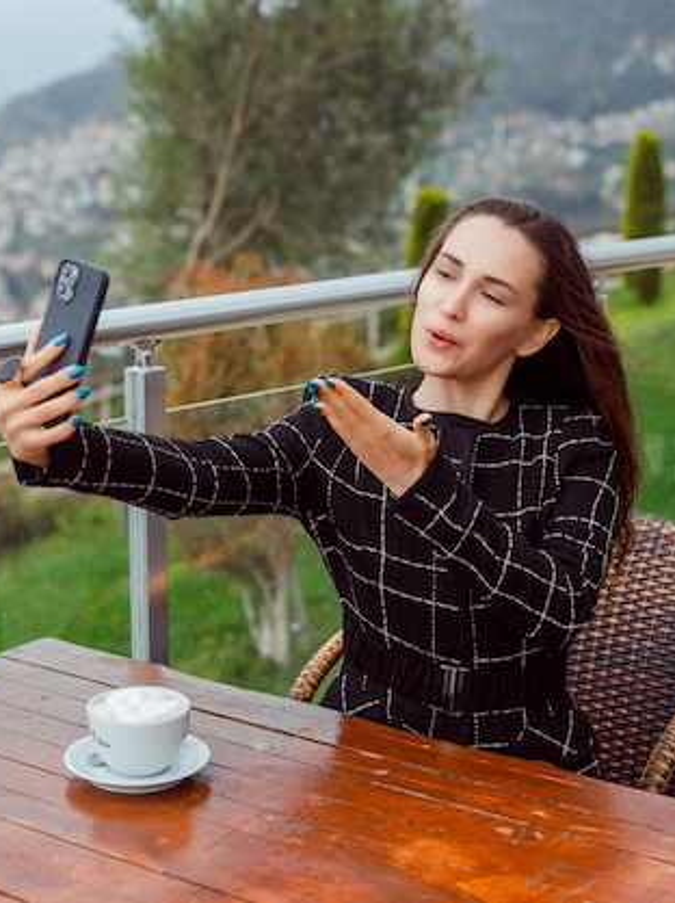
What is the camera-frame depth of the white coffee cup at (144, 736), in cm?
153.2
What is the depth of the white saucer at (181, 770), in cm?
155.2
